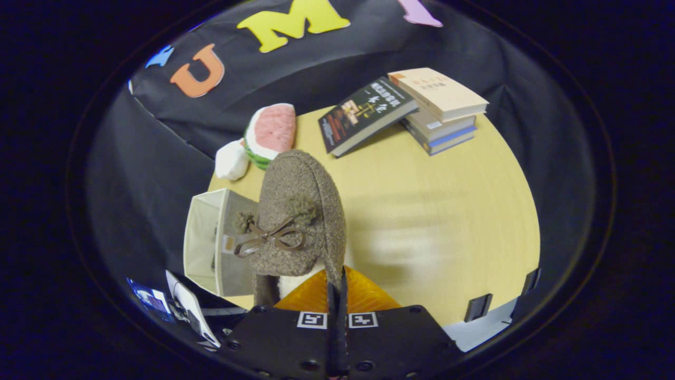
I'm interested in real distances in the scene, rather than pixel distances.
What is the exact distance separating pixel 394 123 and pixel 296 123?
0.366 meters

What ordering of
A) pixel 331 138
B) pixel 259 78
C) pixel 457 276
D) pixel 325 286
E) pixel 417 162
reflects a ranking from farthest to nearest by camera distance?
pixel 259 78 > pixel 331 138 > pixel 417 162 > pixel 457 276 > pixel 325 286

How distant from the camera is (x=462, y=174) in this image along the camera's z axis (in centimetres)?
32.1

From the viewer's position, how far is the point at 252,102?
1.919 feet

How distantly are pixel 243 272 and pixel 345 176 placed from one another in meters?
0.350

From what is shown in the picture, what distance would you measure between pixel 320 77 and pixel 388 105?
39.8 centimetres

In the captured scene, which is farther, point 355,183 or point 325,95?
point 325,95

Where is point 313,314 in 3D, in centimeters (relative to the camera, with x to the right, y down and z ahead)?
(-1.4, 6.8, 6.1)

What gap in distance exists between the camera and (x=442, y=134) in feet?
1.035

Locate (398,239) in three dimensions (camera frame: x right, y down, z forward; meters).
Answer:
(0.109, 0.102, 0.307)

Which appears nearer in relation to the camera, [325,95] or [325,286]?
[325,286]

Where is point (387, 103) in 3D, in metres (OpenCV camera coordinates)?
(0.103, -0.235, 0.328)

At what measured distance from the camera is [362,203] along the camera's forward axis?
14.49 inches

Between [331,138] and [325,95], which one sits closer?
[331,138]

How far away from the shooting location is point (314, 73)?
0.489 meters

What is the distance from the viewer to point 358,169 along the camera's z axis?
1.350 feet

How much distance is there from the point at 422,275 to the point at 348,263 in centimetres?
15.0

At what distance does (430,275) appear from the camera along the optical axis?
0.248 meters

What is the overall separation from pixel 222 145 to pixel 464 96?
46.18 inches

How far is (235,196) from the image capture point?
0.316 m

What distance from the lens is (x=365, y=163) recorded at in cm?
41.4

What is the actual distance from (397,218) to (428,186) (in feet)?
0.356

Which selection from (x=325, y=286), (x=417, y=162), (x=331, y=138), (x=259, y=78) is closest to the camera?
(x=325, y=286)
